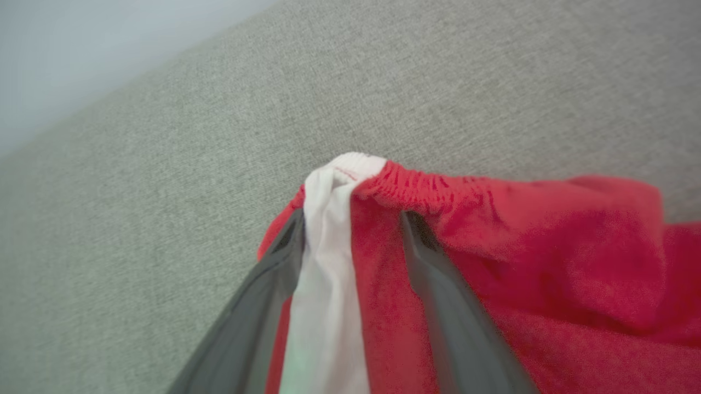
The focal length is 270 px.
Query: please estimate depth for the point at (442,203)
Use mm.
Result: Approximately 98mm.
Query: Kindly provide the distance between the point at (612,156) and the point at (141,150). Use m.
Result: Approximately 0.216m.
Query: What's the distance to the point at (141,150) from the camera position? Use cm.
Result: Approximately 13.6cm.
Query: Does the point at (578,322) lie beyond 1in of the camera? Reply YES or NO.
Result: YES.
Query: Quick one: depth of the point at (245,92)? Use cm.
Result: Approximately 13.6cm.
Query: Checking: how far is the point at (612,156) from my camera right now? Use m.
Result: Approximately 0.098m.
